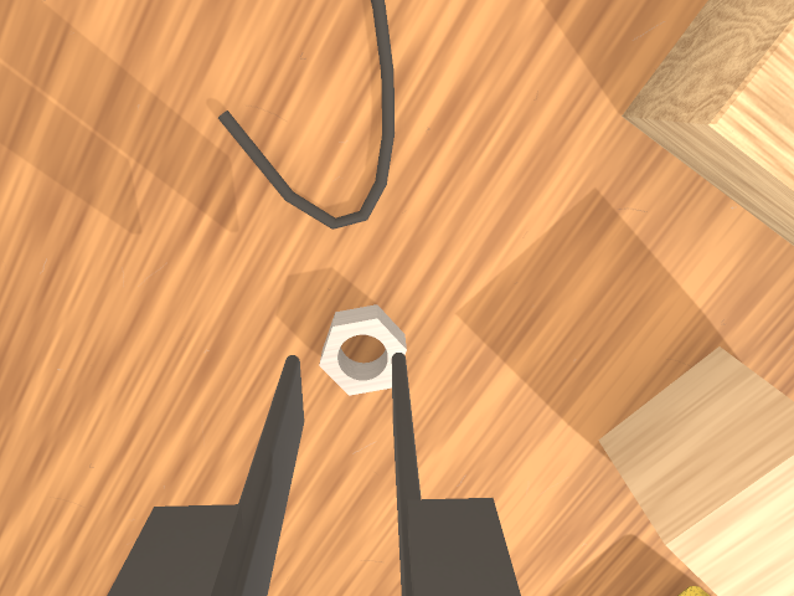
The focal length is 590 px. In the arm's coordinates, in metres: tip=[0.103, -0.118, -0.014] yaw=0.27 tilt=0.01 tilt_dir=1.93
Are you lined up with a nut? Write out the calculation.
Nut: pixel (361, 371)
Going straight down, the gripper lands at: (353, 328)
Error right in the image ≈ 0.003 m
Error up in the image ≈ -0.013 m
Image right, in the arm's axes = (cos(yaw), sin(yaw)) = (cos(0.27), sin(0.27)) = (0.964, 0.267)
Image up, in the arm's axes = (-sin(yaw), cos(yaw)) = (-0.267, 0.964)
Move = error right × image right + error up × image up = 0.003 × (0.964, 0.267) + (-0.013) × (-0.267, 0.964) = (0.006, -0.012) m
Goal = tip + move = (0.103, -0.118) + (0.006, -0.012) = (0.109, -0.130) m
Distance to move = √(0.006² + (-0.012)²) = 0.013 m
Lined up (within 0.02 m)? 0.013 < 0.02, so yes
